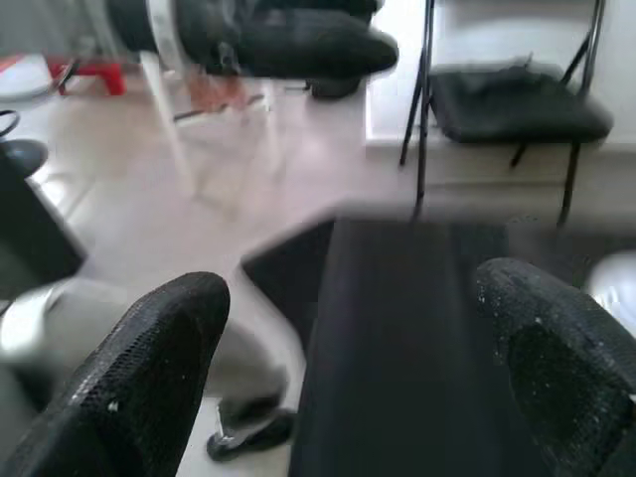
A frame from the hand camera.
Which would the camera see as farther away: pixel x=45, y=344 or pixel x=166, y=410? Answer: pixel x=45, y=344
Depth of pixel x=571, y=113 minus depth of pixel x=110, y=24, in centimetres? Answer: 64.3
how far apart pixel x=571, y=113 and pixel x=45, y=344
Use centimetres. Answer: 98.8
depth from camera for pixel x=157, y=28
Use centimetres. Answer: 21.1
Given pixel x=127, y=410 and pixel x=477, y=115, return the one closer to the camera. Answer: pixel x=127, y=410
